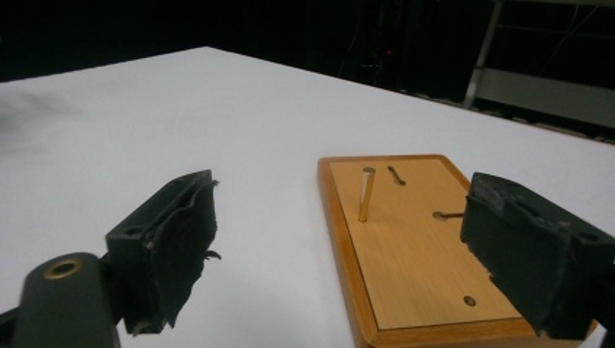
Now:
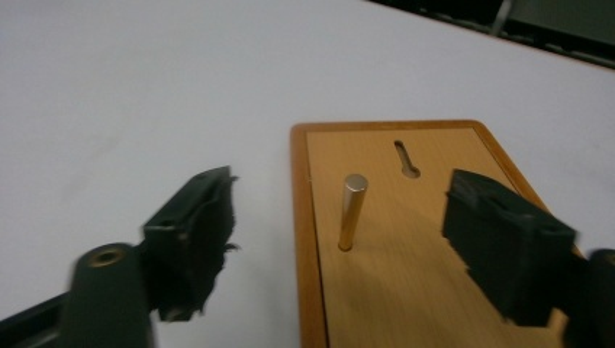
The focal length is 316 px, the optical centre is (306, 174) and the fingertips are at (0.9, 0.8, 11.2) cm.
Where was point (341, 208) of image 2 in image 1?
[358, 200]
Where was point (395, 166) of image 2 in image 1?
[389, 179]
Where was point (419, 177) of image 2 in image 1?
[405, 185]
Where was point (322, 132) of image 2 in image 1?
[339, 162]
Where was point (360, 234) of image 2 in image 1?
[370, 213]
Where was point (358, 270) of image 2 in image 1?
[374, 234]
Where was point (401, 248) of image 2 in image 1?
[397, 220]
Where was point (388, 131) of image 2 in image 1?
[382, 161]
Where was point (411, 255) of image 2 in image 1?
[404, 225]
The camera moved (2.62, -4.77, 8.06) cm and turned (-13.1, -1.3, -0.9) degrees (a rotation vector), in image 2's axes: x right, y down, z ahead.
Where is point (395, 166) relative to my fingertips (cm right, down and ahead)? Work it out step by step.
In image 1: (389, 179)
Lens distortion: small
Corrected for the turn = (389, 179) rotated by (13.1, 1.3, 0.9) degrees = (399, 107)
Disparity in y = 107 - 166 = -59 px
Pixels from centre = 107 - 174 = -67 px
Depth = (focal length * move down - pixels from centre * move ahead) / disparity = (316 * (-4.77) - (-67) * 8.06) / (-59) = (-1507.32 - (-540.02)) / (-59) = -967.3 / (-59) = 16.4 cm
Right of the camera = (x - centre x) * depth / focal length = (395 - 306) * 16.4 / 316 = 4.6 cm
Down from the camera = (y - centre y) * depth / focal length = (166 - 174) * 16.4 / 316 = -0.4 cm
Offset = (right, down, depth) - fingertips = (4.6, -0.4, 16.4) - (0.9, 0.8, 11.2) = (3.7, -1.2, 5.2) cm
Between the fingers? no
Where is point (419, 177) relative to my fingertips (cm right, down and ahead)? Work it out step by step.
In image 1: (405, 185)
Lens distortion: small
Corrected for the turn = (405, 185) rotated by (13.1, 1.3, 0.9) degrees = (415, 113)
Disparity in y = 113 - 177 = -64 px
Pixels from centre = 113 - 174 = -61 px
Depth = (focal length * move down - pixels from centre * move ahead) / disparity = (316 * (-4.77) - (-61) * 8.06) / (-64) = (-1507.32 - (-491.66)) / (-64) = -1015.66 / (-64) = 15.9 cm
Right of the camera = (x - centre x) * depth / focal length = (419 - 306) * 15.9 / 316 = 5.7 cm
Down from the camera = (y - centre y) * depth / focal length = (177 - 174) * 15.9 / 316 = 0.2 cm
Offset = (right, down, depth) - fingertips = (5.7, 0.2, 15.9) - (0.9, 0.8, 11.2) = (4.8, -0.6, 4.7) cm
Between the fingers? no
